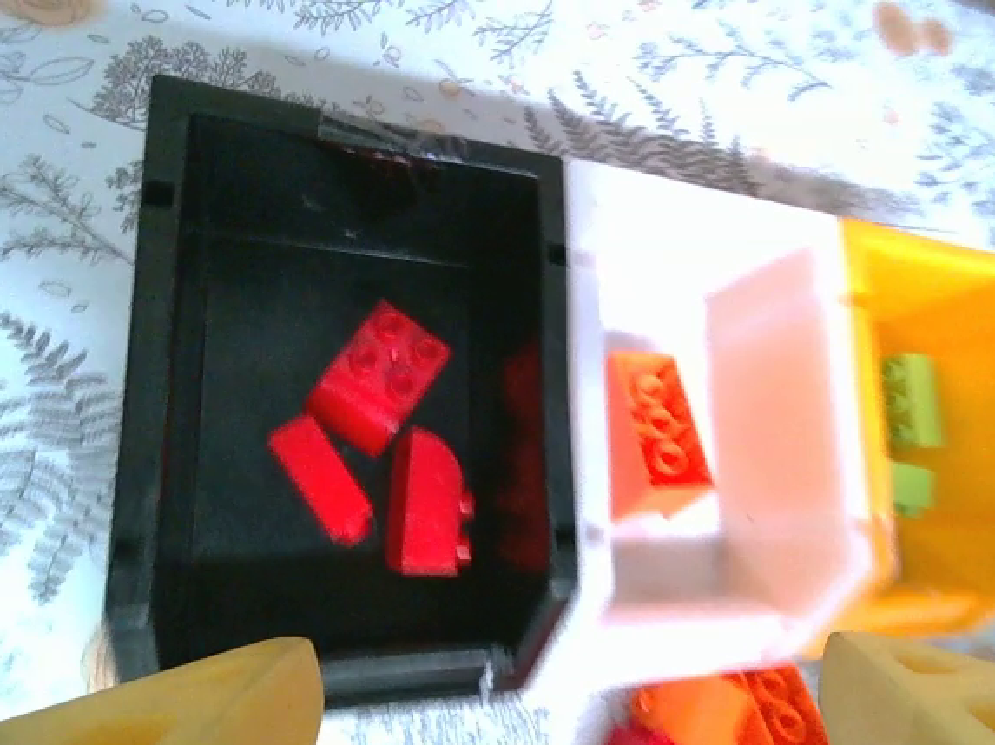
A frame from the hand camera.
The Euclidean distance from the gripper fingertips to the orange-yellow plastic bin at (994, 435) is 31 centimeters.
Along where the gripper points, the separation between its tips and the black rectangular plastic bin at (160, 435) is 8 centimeters.
The white plastic bin at (691, 245) lies roughly 22 centimeters from the fingertips.
Relative to the gripper, the black rectangular plastic bin at (160, 435) is on the left.
